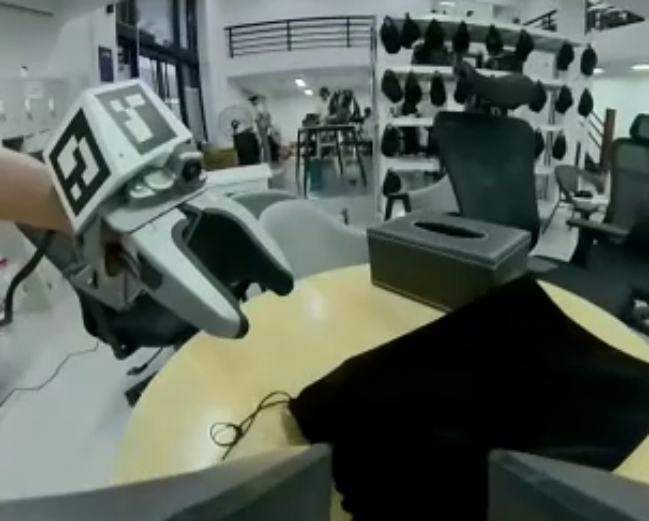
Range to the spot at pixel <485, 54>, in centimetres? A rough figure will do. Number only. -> 232
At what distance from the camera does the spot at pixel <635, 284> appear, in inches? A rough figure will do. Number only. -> 33
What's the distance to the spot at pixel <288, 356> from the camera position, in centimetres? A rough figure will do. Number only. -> 38
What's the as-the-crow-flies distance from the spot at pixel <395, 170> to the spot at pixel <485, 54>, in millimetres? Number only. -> 1308
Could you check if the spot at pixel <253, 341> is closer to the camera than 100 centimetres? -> yes
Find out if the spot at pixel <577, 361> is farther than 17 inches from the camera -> no
